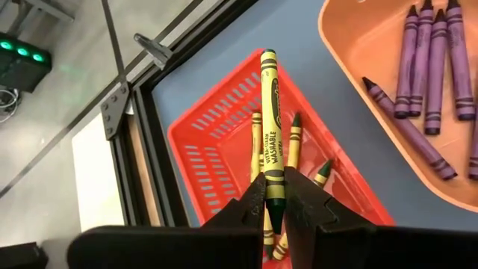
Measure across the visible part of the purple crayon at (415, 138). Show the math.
Actual size ≈ 9.0 cm
Opposite edges: (362, 79), (451, 178)
Size in pixels = √((451 − 362)² + (178 − 79)²) = 133 px
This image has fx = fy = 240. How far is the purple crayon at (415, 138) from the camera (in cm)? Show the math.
Depth = focal length × actual size / size in pixels = 240 × 9.0 / 133 = 16.2 cm
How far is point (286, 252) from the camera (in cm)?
19.8
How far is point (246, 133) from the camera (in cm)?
24.3
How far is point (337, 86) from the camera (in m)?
0.210
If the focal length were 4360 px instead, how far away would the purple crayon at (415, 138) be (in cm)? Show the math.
Depth = focal length × actual size / size in pixels = 4360 × 9.0 / 133 = 295.0 cm
